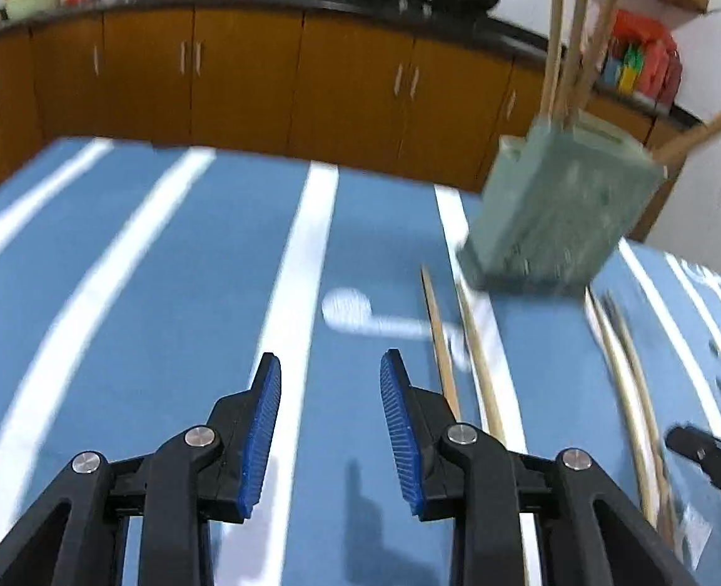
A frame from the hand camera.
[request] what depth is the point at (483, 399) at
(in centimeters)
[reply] That's 21.9 cm.
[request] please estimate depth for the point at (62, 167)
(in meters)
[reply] The point at (62, 167) sits about 0.299 m away.
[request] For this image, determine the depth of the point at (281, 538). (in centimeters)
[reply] It's roughly 14.3 cm from the lens.
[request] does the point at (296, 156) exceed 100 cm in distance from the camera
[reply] yes
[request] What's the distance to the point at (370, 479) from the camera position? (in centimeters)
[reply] 17.3 cm.
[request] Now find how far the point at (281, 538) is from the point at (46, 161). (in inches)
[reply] 16.8 in
